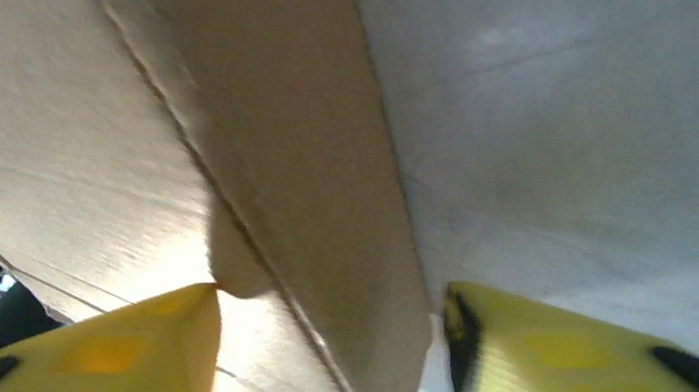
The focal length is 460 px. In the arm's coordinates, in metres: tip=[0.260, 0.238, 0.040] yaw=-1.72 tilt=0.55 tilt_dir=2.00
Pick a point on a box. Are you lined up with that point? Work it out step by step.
Box: at (272, 64)
Spot straight below the gripper: (330, 305)
Gap right in the picture ≈ -0.010 m
Gap up in the picture ≈ 0.054 m
Picture right, in the arm's axes = (cos(yaw), sin(yaw)) = (cos(-1.72), sin(-1.72)) = (-0.149, -0.989)
Picture up, in the arm's axes = (-sin(yaw), cos(yaw)) = (0.989, -0.149)
Move = gap right · picture right + gap up · picture up = -0.010 · (-0.149, -0.989) + 0.054 · (0.989, -0.149) = (0.055, 0.002) m
New position = tip + move = (0.260, 0.238) + (0.055, 0.002) = (0.315, 0.240) m
Distance to move = √(0.055² + 0.002²) = 0.055 m
Lined up (within 0.02 m)? 0.055 ≥ 0.02, so no
